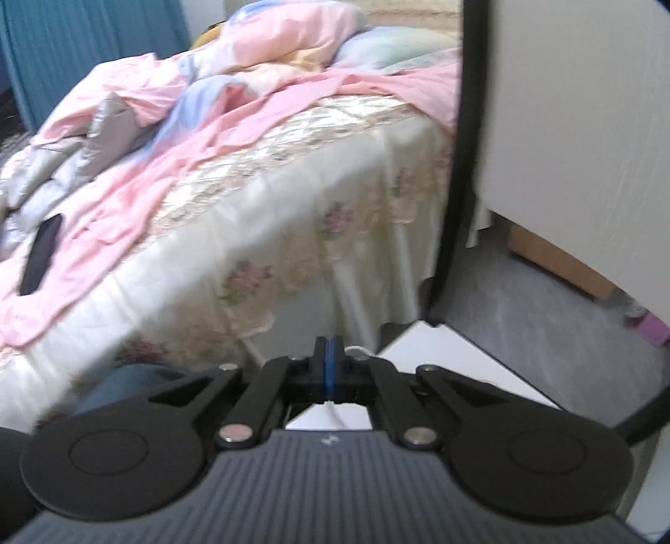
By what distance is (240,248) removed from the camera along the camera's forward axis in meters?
0.35

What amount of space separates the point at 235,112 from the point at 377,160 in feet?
1.01

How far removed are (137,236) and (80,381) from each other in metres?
0.19

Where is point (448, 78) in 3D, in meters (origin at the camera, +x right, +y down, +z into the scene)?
(0.280, -0.445, 0.587)

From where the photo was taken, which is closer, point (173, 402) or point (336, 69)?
point (173, 402)

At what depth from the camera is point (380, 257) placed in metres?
0.56

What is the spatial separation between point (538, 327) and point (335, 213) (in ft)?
2.39

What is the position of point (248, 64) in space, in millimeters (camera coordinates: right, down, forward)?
(-219, -569, 711)

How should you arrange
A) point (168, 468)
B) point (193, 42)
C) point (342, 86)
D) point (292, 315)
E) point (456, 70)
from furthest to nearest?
point (193, 42) → point (456, 70) → point (342, 86) → point (292, 315) → point (168, 468)

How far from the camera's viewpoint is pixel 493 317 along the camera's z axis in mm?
811

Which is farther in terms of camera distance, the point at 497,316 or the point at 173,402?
the point at 497,316

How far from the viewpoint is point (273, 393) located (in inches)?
2.94

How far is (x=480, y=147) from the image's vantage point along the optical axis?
22.9cm

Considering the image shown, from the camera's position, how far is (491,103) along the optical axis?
7.82 inches

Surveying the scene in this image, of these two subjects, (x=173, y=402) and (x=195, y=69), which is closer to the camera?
(x=173, y=402)

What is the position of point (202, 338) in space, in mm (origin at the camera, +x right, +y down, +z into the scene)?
(-151, 83, 350)

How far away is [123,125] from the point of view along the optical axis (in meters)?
0.45

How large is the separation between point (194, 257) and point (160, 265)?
4.2 cm

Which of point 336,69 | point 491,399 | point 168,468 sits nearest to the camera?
point 168,468

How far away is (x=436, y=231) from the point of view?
66.4 centimetres

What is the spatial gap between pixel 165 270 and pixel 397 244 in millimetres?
381

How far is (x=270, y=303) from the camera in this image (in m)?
0.41

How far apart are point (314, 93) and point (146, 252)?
443mm
